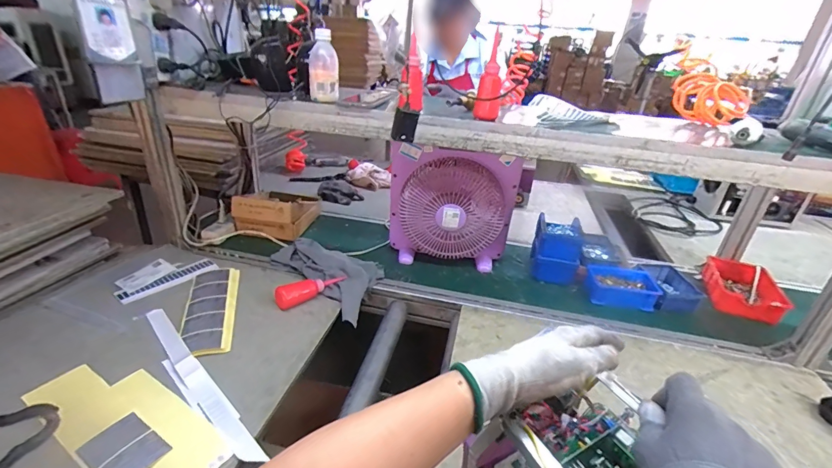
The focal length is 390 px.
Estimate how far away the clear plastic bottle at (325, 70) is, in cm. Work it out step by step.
Edges: (321, 28), (326, 102)
Real span ~ 15.8 cm
Apparent span = sqrt((326 - 321)**2 + (102 - 28)**2) = 74 px
Distance = focal length * real span / apparent span = 390 * 15.8 / 74 = 83.3 cm
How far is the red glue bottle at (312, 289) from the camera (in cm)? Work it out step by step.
Edges: (276, 305), (345, 276)
Real span ~ 16.3 cm
Apparent span = sqrt((345 - 276)**2 + (305 - 276)**2) = 75 px
Distance = focal length * real span / apparent span = 390 * 16.3 / 75 = 84.8 cm
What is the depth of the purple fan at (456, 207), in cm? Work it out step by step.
Edges: (389, 198), (520, 198)
Real span ~ 32.9 cm
Apparent span = 520 - 389 = 131 px
Distance = focal length * real span / apparent span = 390 * 32.9 / 131 = 97.9 cm
